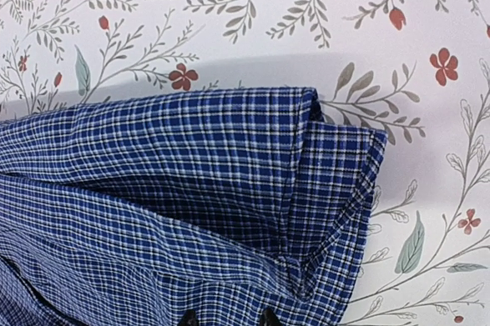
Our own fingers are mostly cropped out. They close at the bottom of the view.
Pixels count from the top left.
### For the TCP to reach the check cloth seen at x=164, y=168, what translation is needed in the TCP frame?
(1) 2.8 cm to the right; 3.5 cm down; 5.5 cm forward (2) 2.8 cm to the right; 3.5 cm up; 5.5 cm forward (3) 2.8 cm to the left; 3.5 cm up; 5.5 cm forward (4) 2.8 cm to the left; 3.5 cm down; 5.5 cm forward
3

